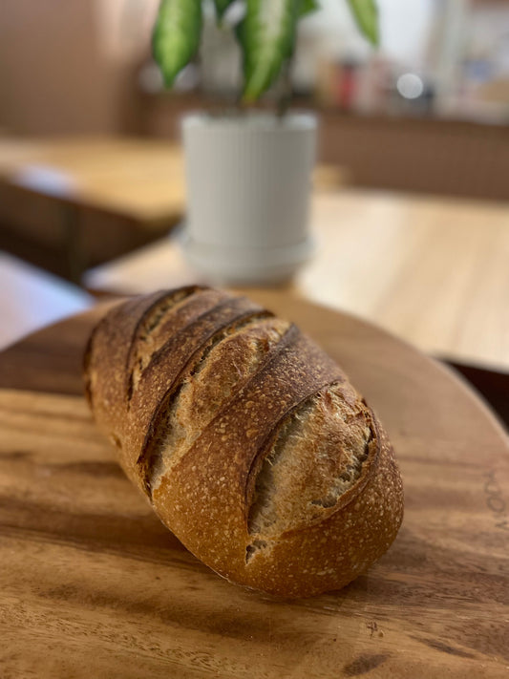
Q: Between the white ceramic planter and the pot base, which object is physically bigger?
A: The white ceramic planter
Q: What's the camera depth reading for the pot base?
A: Around 0.765m
